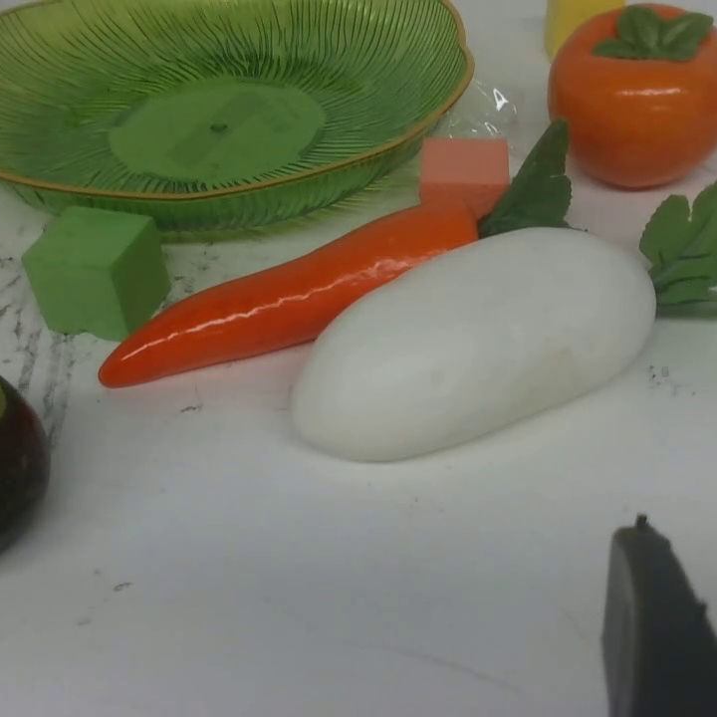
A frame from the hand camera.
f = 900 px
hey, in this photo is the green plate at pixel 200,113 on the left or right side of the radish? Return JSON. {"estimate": "left"}
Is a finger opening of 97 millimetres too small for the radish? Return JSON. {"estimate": false}
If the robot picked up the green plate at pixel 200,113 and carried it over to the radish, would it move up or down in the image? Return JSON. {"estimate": "down"}
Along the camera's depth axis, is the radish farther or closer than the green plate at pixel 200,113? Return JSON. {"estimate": "closer"}
